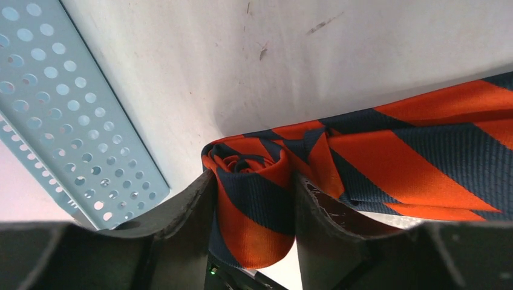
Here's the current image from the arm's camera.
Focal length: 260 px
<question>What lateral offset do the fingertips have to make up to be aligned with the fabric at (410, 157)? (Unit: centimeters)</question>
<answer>Right by 6.1 centimeters.</answer>
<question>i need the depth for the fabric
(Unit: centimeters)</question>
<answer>10.0 centimeters.</answer>
